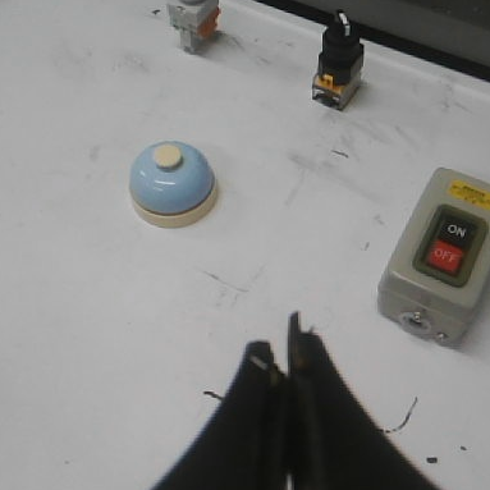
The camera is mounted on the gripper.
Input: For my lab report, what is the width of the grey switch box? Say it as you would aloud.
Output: fifty-five millimetres
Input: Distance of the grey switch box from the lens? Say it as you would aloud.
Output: three hundred sixty-four millimetres
